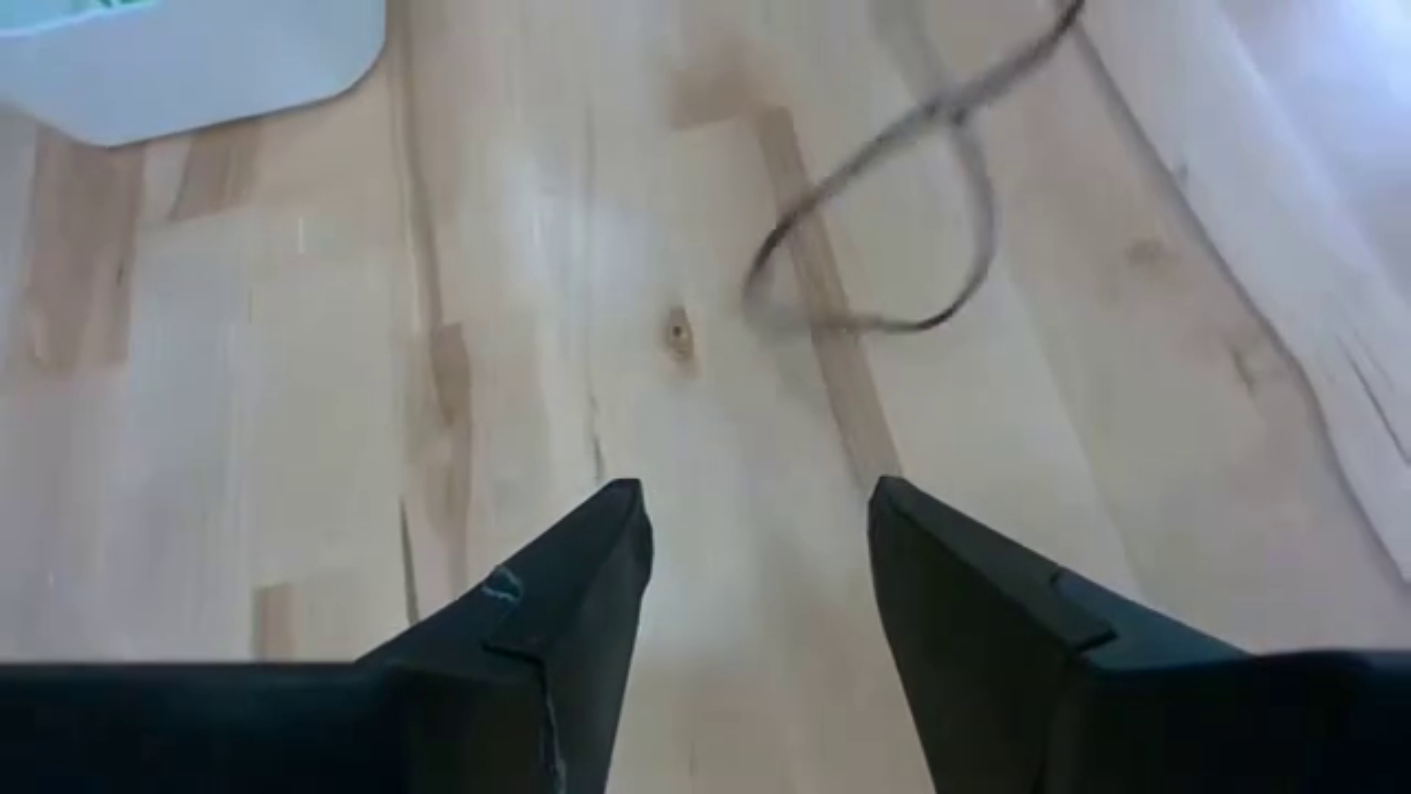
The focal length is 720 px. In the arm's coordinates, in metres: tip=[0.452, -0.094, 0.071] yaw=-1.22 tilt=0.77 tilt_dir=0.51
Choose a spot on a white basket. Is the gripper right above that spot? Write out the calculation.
White basket: at (128, 69)
Spot straight below the gripper: (789, 583)
Offset right in the picture ≈ -0.197 m
Offset up in the picture ≈ 0.155 m
Picture right, in the arm's axes = (cos(yaw), sin(yaw)) = (cos(-1.22), sin(-1.22)) = (0.344, -0.939)
Picture up, in the arm's axes = (-sin(yaw), cos(yaw)) = (0.939, 0.344)
Move = offset right × picture right + offset up × picture up = -0.197 × (0.344, -0.939) + 0.155 × (0.939, 0.344) = (0.078, 0.238) m
New position = tip + move = (0.452, -0.094) + (0.078, 0.238) = (0.530, 0.144) m
Length of the move = √(0.078² + 0.238²) = 0.250 m
Lined up (within 0.02 m)? 0.250 ≥ 0.02, so no
